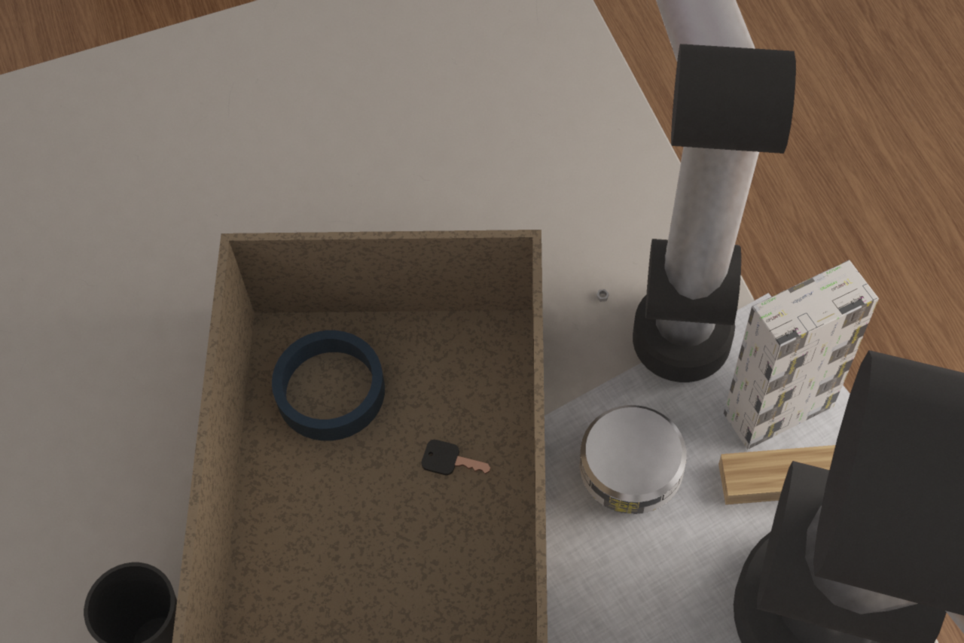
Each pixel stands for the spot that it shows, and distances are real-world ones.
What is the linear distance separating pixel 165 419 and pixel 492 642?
341 mm

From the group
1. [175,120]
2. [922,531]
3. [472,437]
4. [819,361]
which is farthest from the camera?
[175,120]

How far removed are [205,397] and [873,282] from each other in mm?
1396

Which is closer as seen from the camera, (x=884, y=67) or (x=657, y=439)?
(x=657, y=439)

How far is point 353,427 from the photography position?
1165 mm

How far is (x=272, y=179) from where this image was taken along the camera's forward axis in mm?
1314

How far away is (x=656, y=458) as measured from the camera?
1122 mm

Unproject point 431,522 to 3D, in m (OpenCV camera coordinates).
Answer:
(-0.040, 0.163, 1.135)

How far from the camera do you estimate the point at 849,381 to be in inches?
82.97

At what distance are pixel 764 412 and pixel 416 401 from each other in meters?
0.290

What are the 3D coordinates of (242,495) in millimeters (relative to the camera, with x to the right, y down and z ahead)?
(-197, 143, 1153)

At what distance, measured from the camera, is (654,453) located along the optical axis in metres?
1.124

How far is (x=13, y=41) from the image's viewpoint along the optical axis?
2.497 m

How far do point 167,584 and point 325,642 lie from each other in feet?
0.458

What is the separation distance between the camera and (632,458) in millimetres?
1122

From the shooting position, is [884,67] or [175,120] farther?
[884,67]

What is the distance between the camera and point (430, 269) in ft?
3.846
